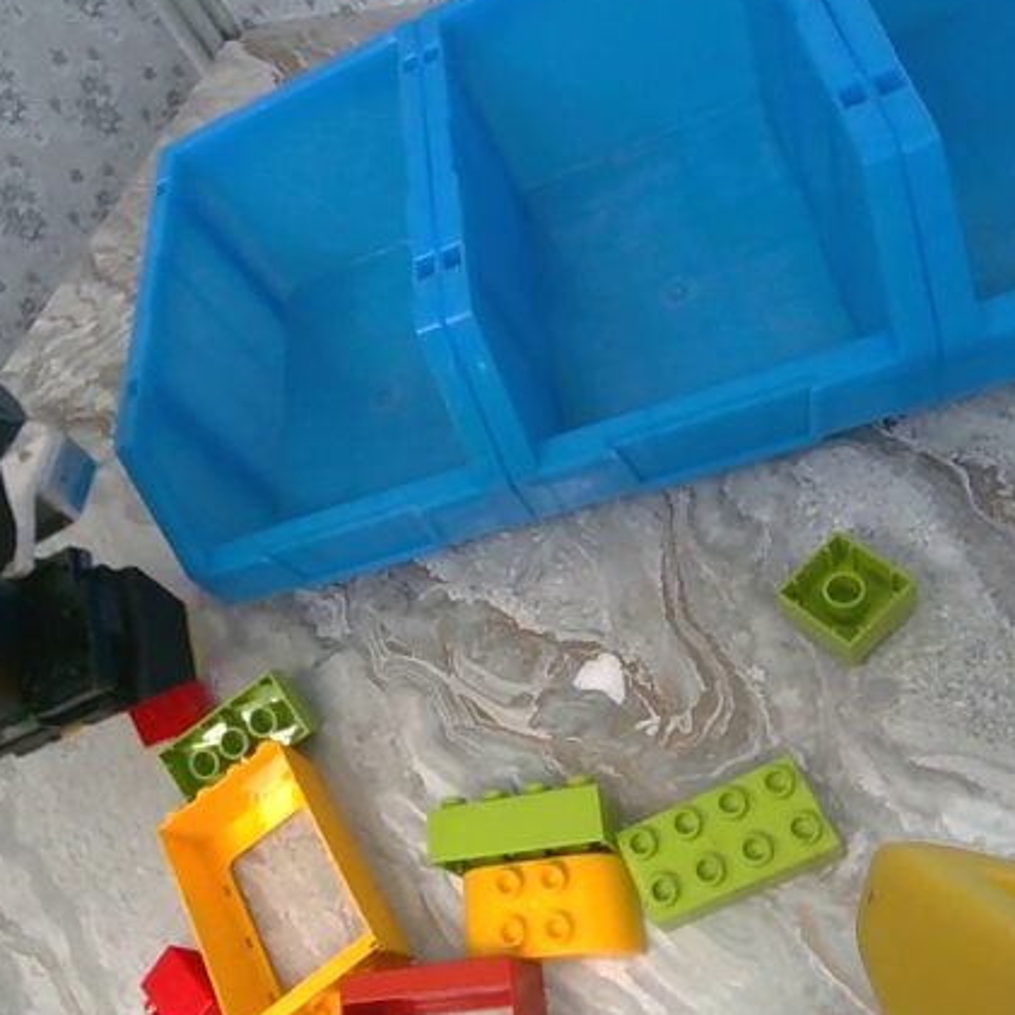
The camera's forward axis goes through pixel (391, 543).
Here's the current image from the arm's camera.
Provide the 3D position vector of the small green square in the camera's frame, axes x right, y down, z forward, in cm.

[15.8, 1.8, 32.6]

